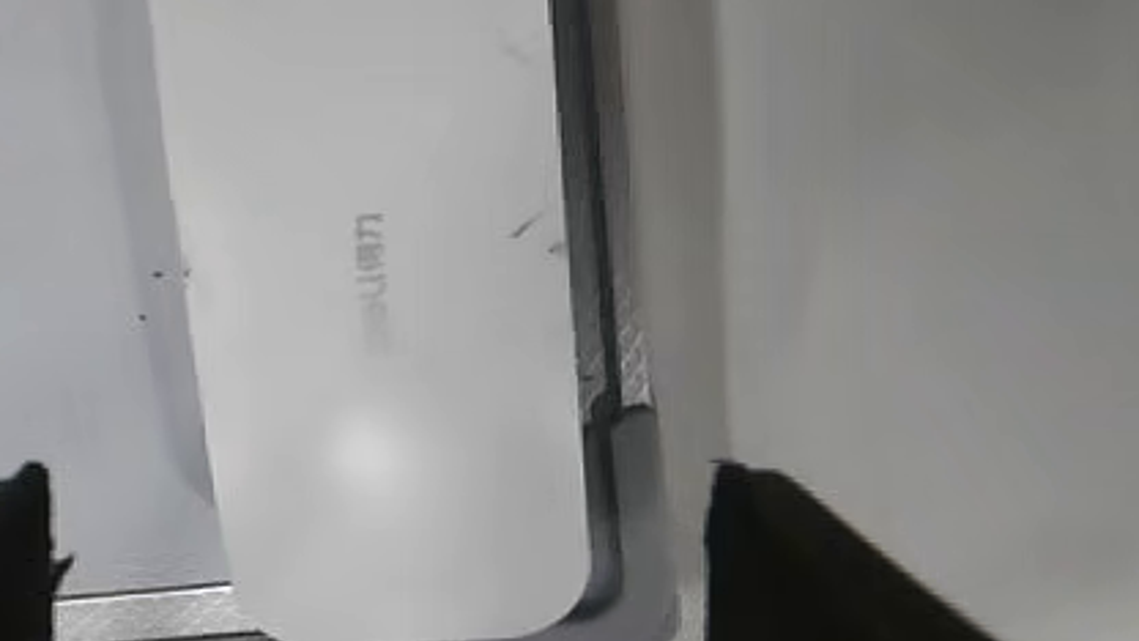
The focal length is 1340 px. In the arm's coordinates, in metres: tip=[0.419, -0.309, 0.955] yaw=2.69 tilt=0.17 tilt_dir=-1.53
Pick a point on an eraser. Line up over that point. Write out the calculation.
Eraser: pixel (365, 234)
Where the gripper would land: (408, 280)
Error right in the image ≈ -0.007 m
Error up in the image ≈ 0.008 m
Image right, in the arm's axes = (cos(yaw), sin(yaw)) = (cos(2.69), sin(2.69)) = (-0.900, 0.436)
Image up, in the arm's axes = (-sin(yaw), cos(yaw)) = (-0.436, -0.900)
Move = error right × image right + error up × image up = -0.007 × (-0.900, 0.436) + 0.008 × (-0.436, -0.900) = (0.003, -0.010) m
Target = tip + move = (0.419, -0.309) + (0.003, -0.010) = (0.422, -0.319) m
Length of the move = √(0.003² + (-0.010)²) = 0.010 m
Lined up already (within 0.02 m)? 0.010 < 0.02, so yes
